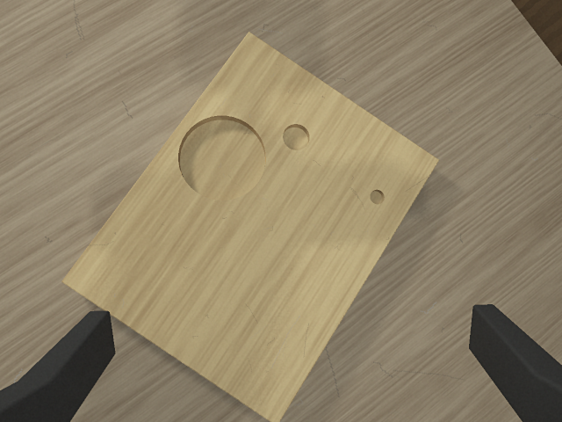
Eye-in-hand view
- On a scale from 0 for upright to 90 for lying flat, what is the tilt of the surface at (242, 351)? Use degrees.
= 90
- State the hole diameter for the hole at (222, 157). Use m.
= 0.04
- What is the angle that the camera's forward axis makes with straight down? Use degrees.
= 10
